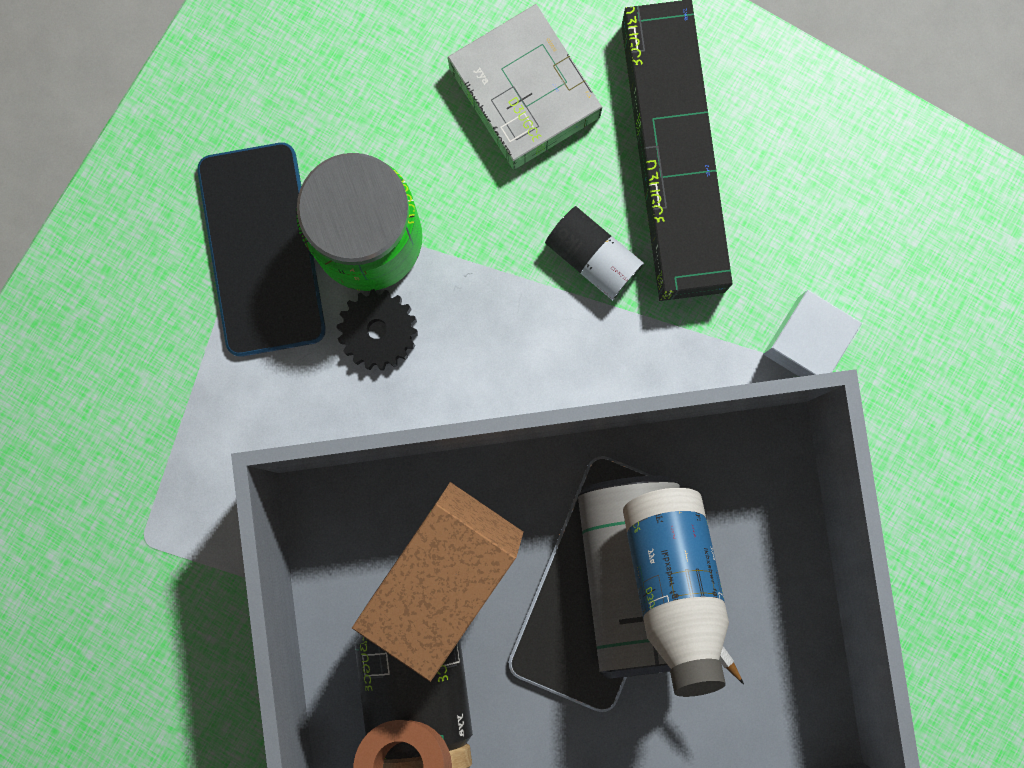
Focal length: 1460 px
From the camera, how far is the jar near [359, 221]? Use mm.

912

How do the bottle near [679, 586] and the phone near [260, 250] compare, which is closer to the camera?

bottle

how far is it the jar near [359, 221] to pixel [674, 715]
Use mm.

387

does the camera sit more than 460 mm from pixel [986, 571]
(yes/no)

yes

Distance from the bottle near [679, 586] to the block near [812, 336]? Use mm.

220

